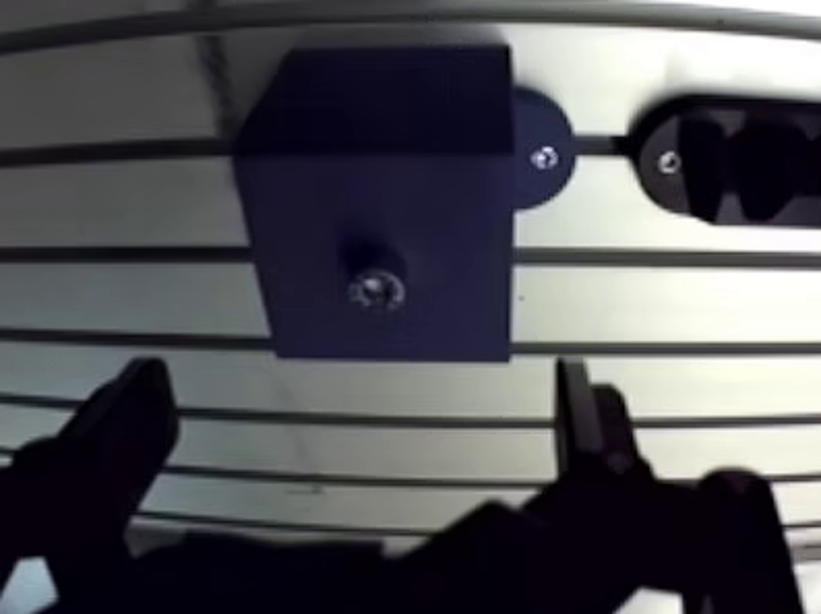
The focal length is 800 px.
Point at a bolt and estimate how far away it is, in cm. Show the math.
Pixel: (375, 288)
Edges: (348, 290), (406, 290)
Apparent size = 406 − 348 = 58 px
True size ≈ 1.6 cm
Distance from the camera = focal length × true size / apparent size = 800 × 1.6 / 58 = 22.1 cm
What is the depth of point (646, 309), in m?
0.32
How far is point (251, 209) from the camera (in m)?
0.21
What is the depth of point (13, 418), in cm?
38.1
